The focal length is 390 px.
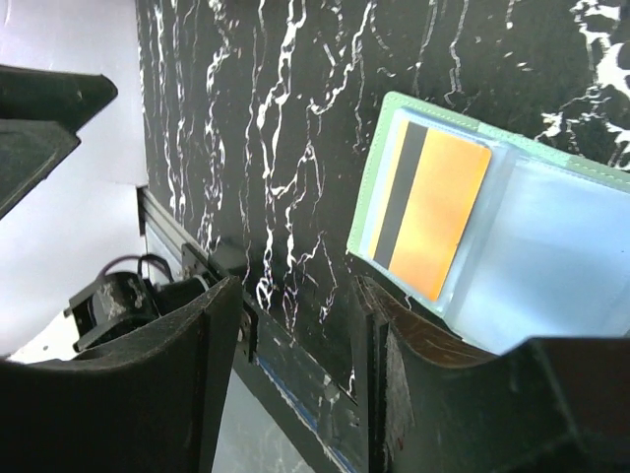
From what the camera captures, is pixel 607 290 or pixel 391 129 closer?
pixel 607 290

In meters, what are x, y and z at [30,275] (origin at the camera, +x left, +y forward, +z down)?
(0.464, 0.622, 0.057)

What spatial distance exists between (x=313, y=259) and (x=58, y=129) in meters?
0.19

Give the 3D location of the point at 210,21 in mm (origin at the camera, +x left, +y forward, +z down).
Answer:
(102, 372, -212)

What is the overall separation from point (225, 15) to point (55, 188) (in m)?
0.42

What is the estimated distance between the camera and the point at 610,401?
32 mm

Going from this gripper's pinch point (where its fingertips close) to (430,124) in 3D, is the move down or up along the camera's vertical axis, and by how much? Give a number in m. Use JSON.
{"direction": "up", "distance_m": 0.074}

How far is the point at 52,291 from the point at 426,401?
0.76 m

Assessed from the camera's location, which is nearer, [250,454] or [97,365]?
[97,365]

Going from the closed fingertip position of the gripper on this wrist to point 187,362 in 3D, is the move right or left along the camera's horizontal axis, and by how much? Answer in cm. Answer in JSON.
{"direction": "left", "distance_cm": 1.8}

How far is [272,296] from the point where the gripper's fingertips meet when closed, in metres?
0.23

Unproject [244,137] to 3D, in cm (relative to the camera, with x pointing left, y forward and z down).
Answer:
(6.6, 35.9, -9.5)

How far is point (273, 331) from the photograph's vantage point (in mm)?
391

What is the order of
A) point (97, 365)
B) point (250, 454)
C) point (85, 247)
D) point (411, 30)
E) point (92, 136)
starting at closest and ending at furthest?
1. point (97, 365)
2. point (411, 30)
3. point (250, 454)
4. point (92, 136)
5. point (85, 247)

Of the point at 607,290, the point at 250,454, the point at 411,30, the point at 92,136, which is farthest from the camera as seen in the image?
the point at 92,136

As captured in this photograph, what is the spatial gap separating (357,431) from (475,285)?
0.586ft

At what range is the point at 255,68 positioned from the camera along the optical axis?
12.77 inches

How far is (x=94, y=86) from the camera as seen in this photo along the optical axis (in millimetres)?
254

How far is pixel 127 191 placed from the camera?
0.66 metres

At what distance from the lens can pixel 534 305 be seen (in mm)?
169

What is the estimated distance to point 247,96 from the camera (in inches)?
13.49

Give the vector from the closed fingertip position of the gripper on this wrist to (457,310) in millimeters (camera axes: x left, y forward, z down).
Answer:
(-82, 52, 20)

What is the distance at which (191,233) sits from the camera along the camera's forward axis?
1.709 feet

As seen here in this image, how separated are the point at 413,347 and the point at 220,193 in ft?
1.23

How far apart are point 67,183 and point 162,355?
0.64 metres

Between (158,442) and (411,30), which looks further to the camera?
(411,30)

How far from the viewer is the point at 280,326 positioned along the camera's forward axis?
0.38m
